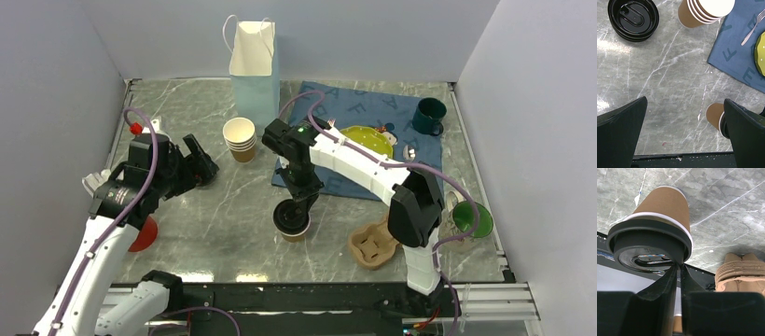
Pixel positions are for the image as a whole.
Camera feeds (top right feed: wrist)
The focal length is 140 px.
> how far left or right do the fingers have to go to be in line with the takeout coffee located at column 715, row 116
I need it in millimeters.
The lateral offset of the takeout coffee located at column 715, row 116 from the gripper fingertips is 71 mm to the right.
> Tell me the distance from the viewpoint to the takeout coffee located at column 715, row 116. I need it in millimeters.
The estimated depth of the takeout coffee located at column 715, row 116 from the camera is 365 mm.
